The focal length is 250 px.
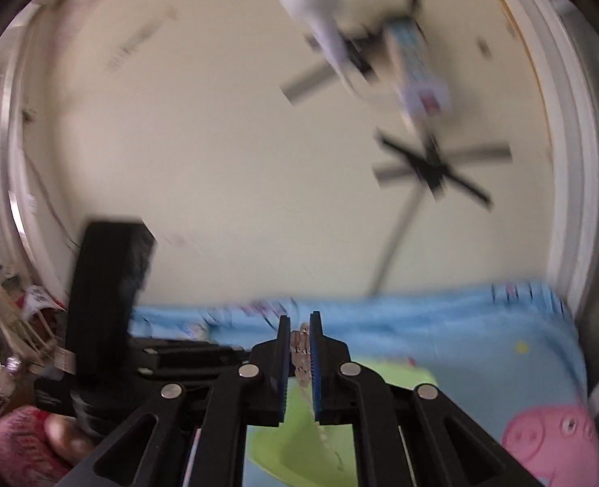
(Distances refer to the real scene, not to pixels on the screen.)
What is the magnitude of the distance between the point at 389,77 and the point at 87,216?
0.861 meters

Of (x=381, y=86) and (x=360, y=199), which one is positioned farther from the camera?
(x=360, y=199)

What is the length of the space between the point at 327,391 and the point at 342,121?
13.57 inches

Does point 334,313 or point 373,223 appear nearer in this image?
point 373,223

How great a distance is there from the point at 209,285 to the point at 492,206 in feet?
1.885

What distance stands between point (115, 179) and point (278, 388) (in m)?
0.649

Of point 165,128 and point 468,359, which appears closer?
point 468,359

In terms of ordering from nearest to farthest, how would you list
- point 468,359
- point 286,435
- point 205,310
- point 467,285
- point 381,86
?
1. point 286,435
2. point 468,359
3. point 381,86
4. point 467,285
5. point 205,310

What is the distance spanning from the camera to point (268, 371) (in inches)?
3.15

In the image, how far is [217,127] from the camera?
379 millimetres

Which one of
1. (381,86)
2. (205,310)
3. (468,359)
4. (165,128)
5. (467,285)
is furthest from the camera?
(205,310)

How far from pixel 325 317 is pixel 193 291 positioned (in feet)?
1.065

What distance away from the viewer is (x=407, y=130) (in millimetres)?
303

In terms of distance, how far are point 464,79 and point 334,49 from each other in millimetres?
197

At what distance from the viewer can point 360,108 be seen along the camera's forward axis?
311mm

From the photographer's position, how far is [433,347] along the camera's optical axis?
0.305 m

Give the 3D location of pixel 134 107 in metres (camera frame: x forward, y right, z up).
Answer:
(0.393, -0.356, 0.303)

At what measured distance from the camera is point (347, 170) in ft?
1.163

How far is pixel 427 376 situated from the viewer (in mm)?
215

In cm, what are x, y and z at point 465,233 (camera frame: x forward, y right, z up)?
(33.4, 26.4, 2.0)

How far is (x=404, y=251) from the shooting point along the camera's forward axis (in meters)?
0.376

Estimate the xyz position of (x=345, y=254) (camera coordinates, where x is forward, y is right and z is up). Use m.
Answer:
(0.408, 0.076, -0.018)

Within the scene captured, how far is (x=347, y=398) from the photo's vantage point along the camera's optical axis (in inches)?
2.66
